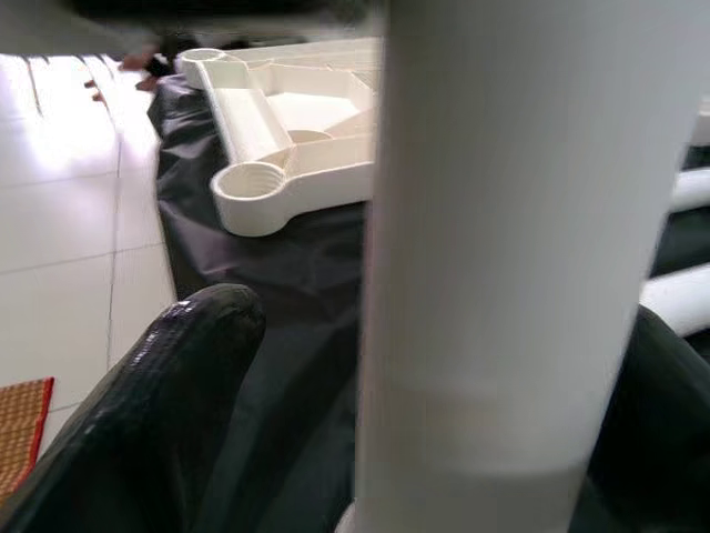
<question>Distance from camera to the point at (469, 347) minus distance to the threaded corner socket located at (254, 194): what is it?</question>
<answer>My estimate is -9.4 in.</answer>
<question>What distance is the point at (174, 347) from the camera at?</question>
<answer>Depth: 2.7 in.</answer>
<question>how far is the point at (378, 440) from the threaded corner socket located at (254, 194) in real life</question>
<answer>~9.8 in</answer>
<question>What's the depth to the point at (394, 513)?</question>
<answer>Around 2.8 in.</answer>
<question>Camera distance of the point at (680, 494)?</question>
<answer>Roughly 2.4 in.</answer>
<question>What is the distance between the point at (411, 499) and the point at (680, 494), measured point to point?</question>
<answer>~1.5 in</answer>
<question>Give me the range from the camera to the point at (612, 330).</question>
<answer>Roughly 2.4 in from the viewpoint.</answer>
